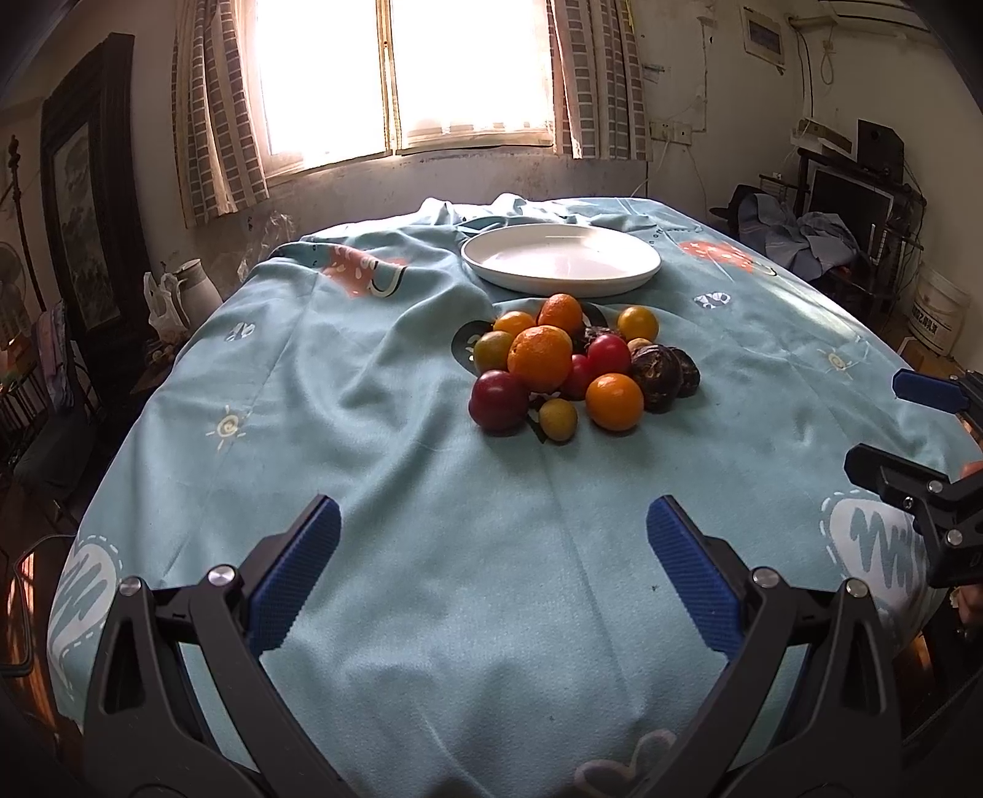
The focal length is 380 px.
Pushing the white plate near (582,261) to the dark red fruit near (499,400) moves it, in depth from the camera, closer
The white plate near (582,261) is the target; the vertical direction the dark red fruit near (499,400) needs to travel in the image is up.
